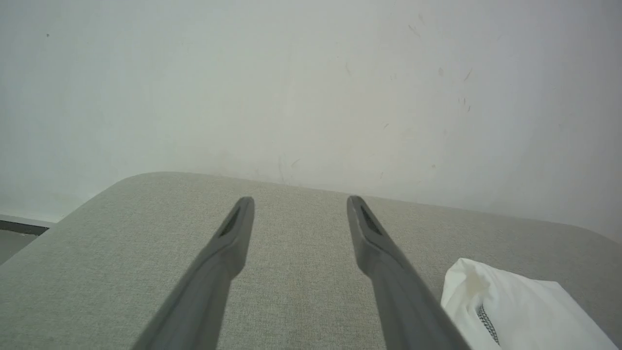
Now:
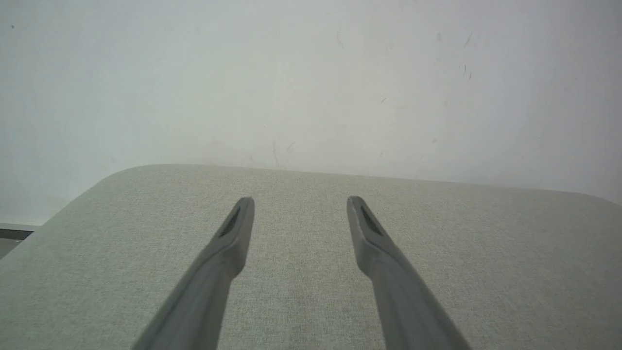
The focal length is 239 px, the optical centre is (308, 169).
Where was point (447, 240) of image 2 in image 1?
[438, 262]
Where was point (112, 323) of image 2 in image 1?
[126, 315]
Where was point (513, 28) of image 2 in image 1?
[511, 66]
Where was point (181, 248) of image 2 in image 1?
[191, 252]
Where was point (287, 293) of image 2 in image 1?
[286, 300]
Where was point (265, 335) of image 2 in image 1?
[264, 337]
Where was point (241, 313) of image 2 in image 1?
[243, 315]
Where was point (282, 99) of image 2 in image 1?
[290, 118]
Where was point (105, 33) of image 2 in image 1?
[133, 47]
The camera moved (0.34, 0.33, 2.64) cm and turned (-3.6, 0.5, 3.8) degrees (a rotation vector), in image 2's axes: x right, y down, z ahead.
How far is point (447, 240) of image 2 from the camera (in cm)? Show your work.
Match in image 1: (438, 262)
Lens distortion: small
With the camera's turn undone = (438, 262) rotated by (3.6, -0.5, -3.8) degrees = (438, 236)
Parallax in x = 438 - 447 = -9 px, too small to triangulate
Estimated depth ~ 28.1 cm
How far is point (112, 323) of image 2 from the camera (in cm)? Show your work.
Match in image 1: (126, 315)
Lens distortion: too large to triangulate
Estimated depth ~ 18.4 cm
